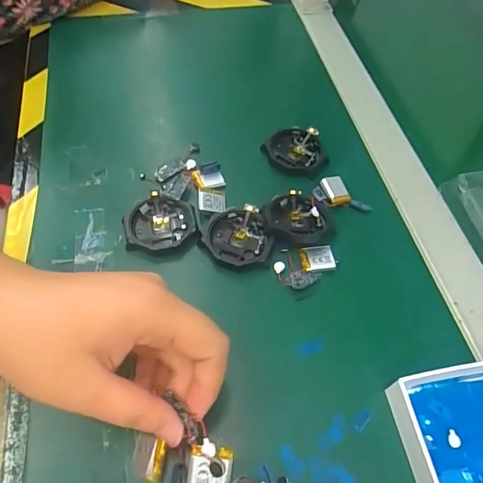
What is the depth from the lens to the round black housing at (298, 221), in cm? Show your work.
Opposite edges: (263, 218), (331, 218)
Real size across the line of sight ~ 5.2 cm
Apparent size = 331 - 263 = 68 px
Focal length ~ 410 px
Depth = focal length * real size / apparent size = 410 * 5.2 / 68 = 31.4 cm
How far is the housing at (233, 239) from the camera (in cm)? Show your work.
Opposite edges: (201, 239), (273, 239)
Real size across the line of sight ~ 5.4 cm
Apparent size = 273 - 201 = 72 px
Depth = focal length * real size / apparent size = 410 * 5.4 / 72 = 30.8 cm
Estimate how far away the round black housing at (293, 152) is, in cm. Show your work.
Opposite edges: (261, 151), (325, 151)
Real size across the line of sight ~ 5.6 cm
Apparent size = 325 - 261 = 64 px
Depth = focal length * real size / apparent size = 410 * 5.6 / 64 = 35.9 cm
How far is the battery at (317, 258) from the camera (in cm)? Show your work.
Opposite edges: (299, 258), (334, 258)
Real size across the line of sight ~ 2.5 cm
Apparent size = 334 - 299 = 35 px
Depth = focal length * real size / apparent size = 410 * 2.5 / 35 = 29.3 cm
